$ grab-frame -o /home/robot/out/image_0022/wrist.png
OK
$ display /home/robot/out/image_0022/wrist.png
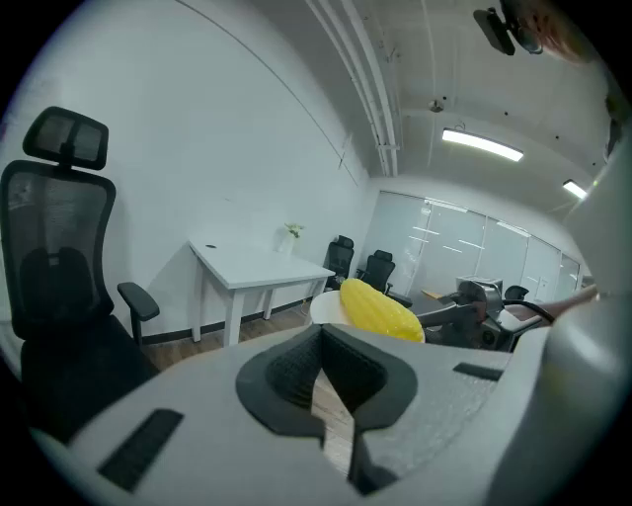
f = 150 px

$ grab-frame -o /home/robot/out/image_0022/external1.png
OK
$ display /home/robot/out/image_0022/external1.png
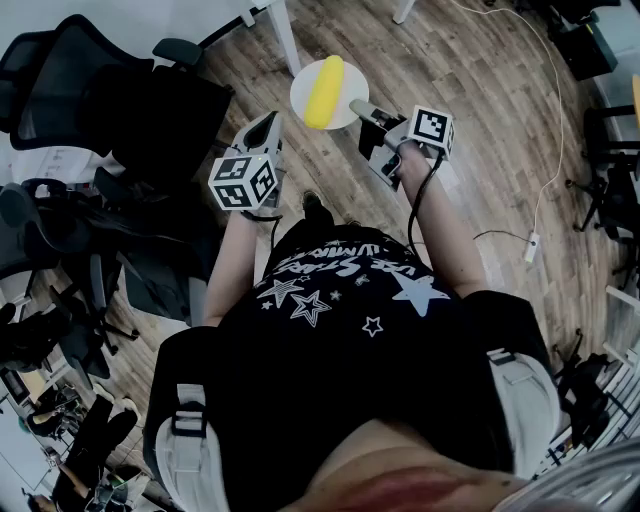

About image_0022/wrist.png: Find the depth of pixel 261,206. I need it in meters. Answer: Around 1.16 metres
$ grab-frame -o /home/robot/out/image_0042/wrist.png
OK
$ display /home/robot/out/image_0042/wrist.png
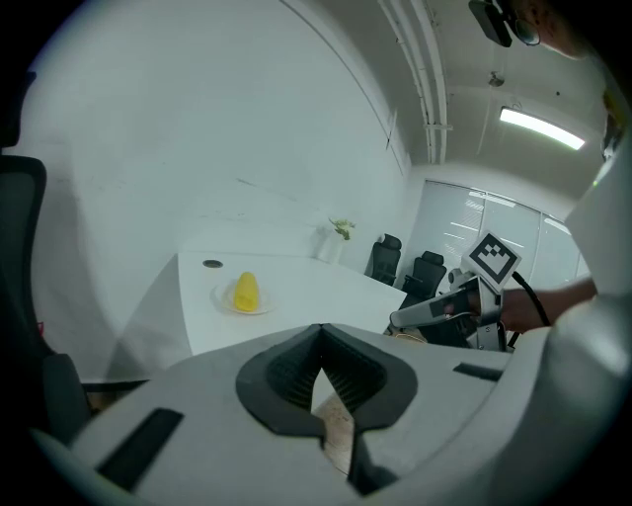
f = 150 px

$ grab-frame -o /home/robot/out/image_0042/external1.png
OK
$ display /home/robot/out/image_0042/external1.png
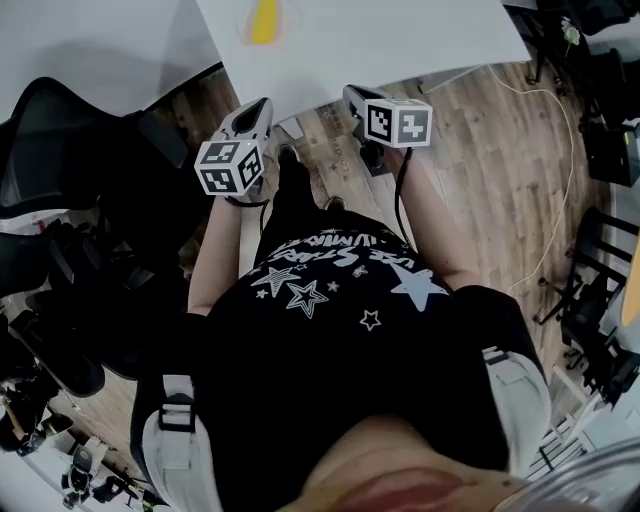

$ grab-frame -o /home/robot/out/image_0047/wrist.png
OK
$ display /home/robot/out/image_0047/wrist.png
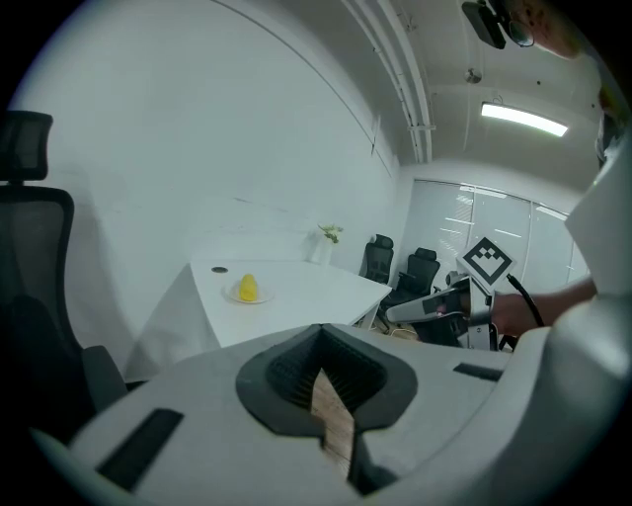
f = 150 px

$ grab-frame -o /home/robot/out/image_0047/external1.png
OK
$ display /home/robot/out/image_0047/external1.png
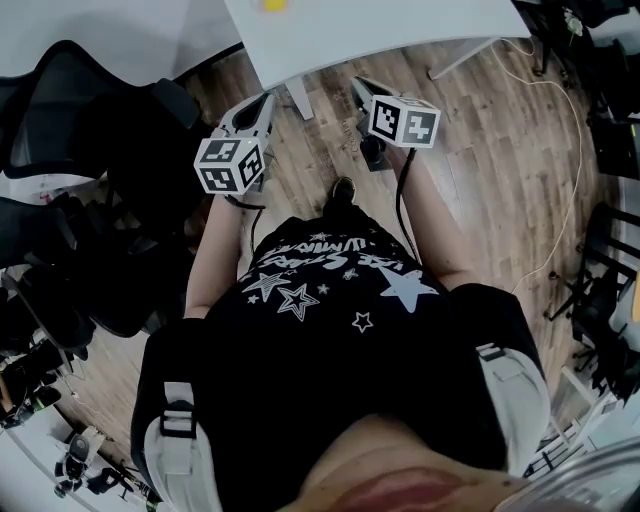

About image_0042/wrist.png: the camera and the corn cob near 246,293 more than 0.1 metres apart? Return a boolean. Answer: True
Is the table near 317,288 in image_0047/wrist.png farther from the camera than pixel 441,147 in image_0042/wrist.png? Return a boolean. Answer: False
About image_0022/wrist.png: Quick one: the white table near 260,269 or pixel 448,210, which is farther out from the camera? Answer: Pixel 448,210
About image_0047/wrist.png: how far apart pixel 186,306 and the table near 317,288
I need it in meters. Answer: Around 0.66 metres
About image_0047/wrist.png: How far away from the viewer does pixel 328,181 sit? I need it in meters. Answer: Around 1.09 metres
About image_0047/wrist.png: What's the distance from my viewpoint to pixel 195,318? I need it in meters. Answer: Around 0.61 metres
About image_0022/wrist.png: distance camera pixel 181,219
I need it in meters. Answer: Around 0.71 metres
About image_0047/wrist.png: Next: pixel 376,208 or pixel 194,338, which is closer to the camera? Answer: Pixel 194,338
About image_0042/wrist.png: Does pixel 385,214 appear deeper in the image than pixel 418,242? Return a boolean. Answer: False
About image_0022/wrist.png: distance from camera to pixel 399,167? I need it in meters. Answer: Around 2.67 metres
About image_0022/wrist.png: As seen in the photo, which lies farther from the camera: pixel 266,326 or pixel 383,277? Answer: Pixel 383,277
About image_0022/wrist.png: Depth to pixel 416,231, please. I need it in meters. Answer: Around 2.54 metres
